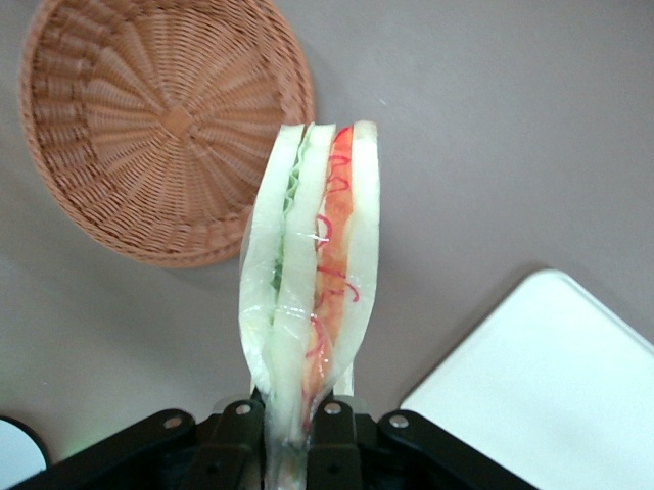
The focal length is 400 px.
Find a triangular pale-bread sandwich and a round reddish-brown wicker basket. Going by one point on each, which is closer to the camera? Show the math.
Triangular pale-bread sandwich: pixel (312, 276), depth ≈ 14.2 cm
Round reddish-brown wicker basket: pixel (153, 123), depth ≈ 41.6 cm
Compare the depths: 14.2 < 41.6
Answer: triangular pale-bread sandwich
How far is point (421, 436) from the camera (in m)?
0.102
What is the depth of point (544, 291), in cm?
43.5
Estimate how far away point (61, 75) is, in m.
0.396
